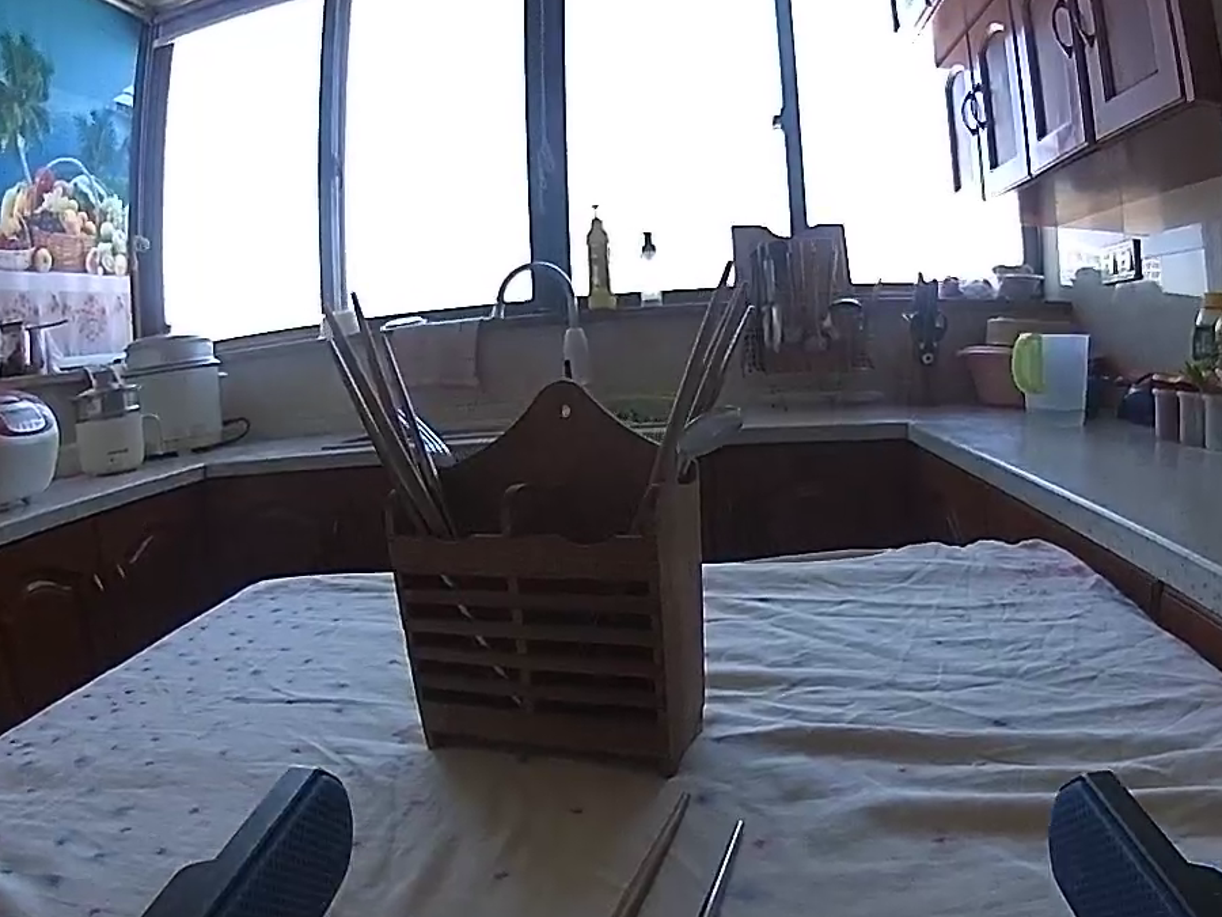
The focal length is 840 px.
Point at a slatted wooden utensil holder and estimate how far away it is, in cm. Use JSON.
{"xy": [554, 631], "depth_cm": 39.0}
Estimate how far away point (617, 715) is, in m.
0.393
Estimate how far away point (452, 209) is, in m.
2.153
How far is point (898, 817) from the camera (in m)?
0.335
